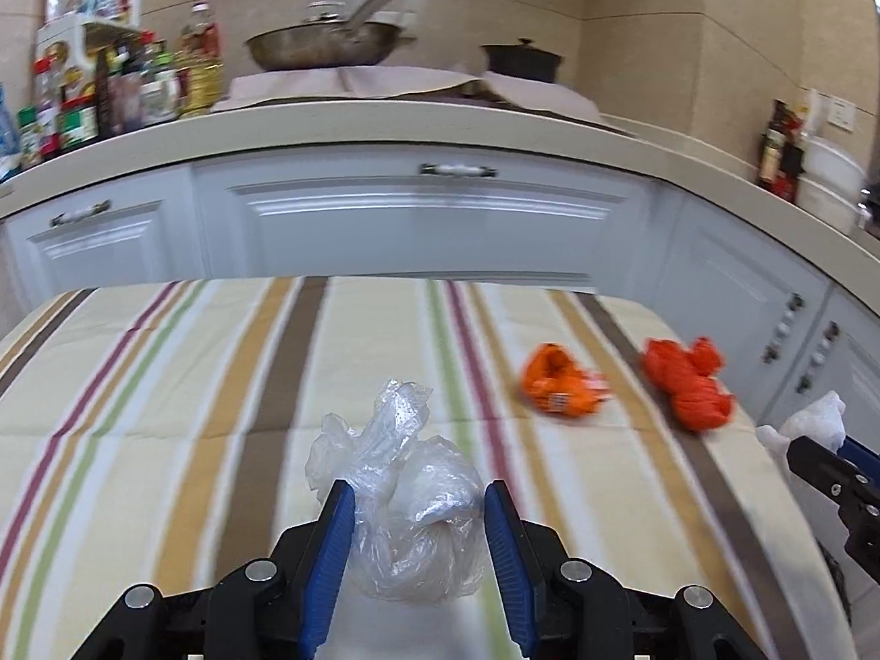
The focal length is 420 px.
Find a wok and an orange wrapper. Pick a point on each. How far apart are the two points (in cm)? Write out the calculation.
Wok: at (319, 46), depth: about 52.3 cm
Orange wrapper: at (558, 389), depth: about 25.4 cm
Difference across the image: about 65.4 cm
Depth difference = 52.3 - 25.4 = 26.9 cm
Straight-line distance = sqrt(difference across the image^2 + depth difference^2) = sqrt(65.4^2 + 26.9^2) = 70.7 cm
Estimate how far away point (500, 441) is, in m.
0.248
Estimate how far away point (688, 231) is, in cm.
59.6
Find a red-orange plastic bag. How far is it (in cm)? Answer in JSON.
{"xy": [686, 386], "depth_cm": 25.7}
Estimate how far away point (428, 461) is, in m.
0.120
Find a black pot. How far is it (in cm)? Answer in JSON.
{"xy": [521, 59], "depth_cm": 65.0}
